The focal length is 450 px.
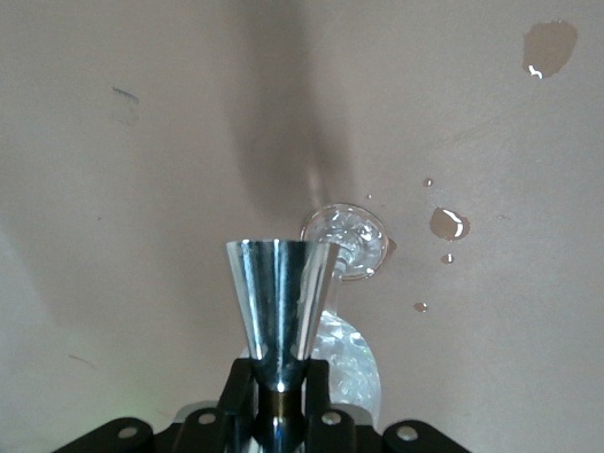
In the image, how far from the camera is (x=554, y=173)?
28.2 centimetres

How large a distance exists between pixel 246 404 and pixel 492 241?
24.1cm

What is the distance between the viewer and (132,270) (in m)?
0.41

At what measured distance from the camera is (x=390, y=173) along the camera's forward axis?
0.31 metres

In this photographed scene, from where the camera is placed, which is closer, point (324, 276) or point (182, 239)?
point (324, 276)

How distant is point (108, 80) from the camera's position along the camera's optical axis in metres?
0.32

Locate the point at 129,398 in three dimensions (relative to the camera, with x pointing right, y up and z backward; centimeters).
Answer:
(-20.5, -20.4, -52.3)

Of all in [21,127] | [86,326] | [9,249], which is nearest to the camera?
[21,127]

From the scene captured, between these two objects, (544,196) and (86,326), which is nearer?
(544,196)

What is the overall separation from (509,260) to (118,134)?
12.00 inches

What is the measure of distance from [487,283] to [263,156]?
19.3cm

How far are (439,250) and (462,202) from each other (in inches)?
1.68

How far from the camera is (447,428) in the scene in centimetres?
43.0

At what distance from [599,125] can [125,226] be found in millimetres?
356

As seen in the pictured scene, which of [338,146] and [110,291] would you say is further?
[110,291]

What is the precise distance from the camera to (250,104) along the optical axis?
30.3 centimetres

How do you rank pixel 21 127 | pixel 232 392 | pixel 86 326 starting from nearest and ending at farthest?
pixel 232 392, pixel 21 127, pixel 86 326

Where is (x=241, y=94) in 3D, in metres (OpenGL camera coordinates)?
(-0.040, 0.088, -0.301)

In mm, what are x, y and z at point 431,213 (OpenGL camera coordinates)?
(92, 9, -315)

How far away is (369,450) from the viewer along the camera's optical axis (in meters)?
0.11

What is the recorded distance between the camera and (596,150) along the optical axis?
269 mm

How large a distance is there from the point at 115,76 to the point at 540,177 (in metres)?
0.29

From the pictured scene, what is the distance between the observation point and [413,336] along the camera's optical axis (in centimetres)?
37.7
